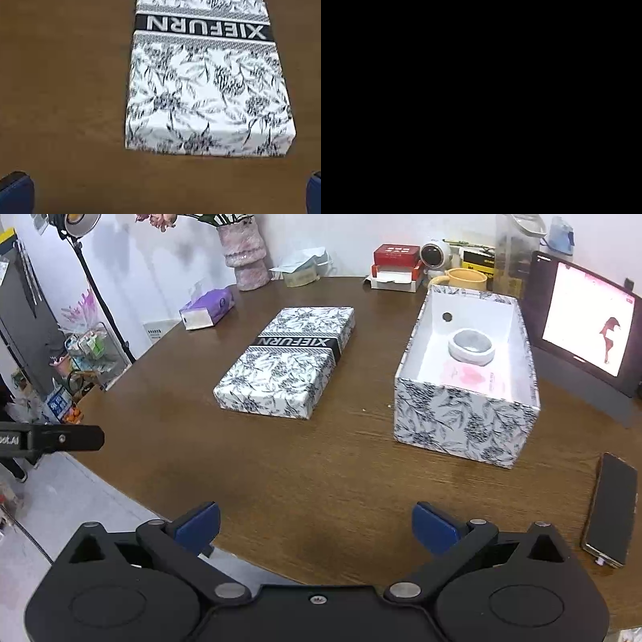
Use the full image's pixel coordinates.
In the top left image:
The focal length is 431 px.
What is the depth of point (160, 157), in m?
0.397
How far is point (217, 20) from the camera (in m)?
0.487
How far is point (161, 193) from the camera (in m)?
0.371
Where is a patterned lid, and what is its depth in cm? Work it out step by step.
Pixel: (208, 57)
Opposite edges: (130, 53), (281, 65)
Size in the image = √((281 − 130)² + (65 − 53)²) = 151 px
Actual size ≈ 15.8 cm
Depth = focal length × actual size ÷ size in the image = 431 × 15.8 ÷ 151 = 45.1 cm
